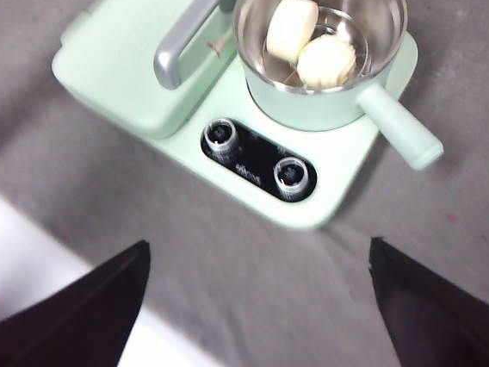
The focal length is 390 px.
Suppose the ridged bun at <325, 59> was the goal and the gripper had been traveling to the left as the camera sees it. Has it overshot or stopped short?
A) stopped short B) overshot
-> B
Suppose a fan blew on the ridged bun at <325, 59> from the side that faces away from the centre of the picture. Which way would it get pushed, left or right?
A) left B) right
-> A
